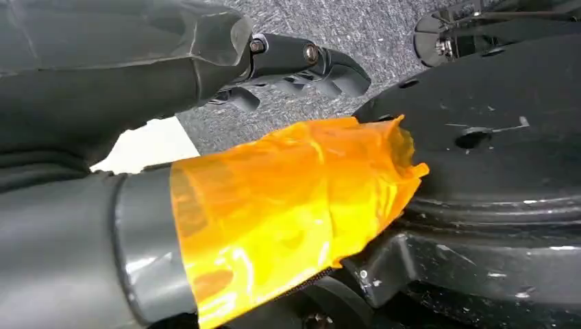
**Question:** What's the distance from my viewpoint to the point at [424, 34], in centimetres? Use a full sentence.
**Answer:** Measured from the camera, the point at [424, 34] is 54.1 centimetres away.

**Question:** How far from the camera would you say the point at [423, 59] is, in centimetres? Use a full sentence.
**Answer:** The z-distance from the camera to the point at [423, 59] is 57.0 centimetres.

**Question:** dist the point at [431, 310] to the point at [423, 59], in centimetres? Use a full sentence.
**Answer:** The real-world distance between the point at [431, 310] and the point at [423, 59] is approximately 58.0 centimetres.

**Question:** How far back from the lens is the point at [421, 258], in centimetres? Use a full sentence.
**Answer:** The distance between the lens and the point at [421, 258] is 7.4 centimetres.

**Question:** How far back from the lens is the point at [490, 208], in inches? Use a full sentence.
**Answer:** In camera coordinates, the point at [490, 208] has a depth of 2.5 inches.

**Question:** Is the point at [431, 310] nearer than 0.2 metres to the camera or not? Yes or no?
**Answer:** Yes

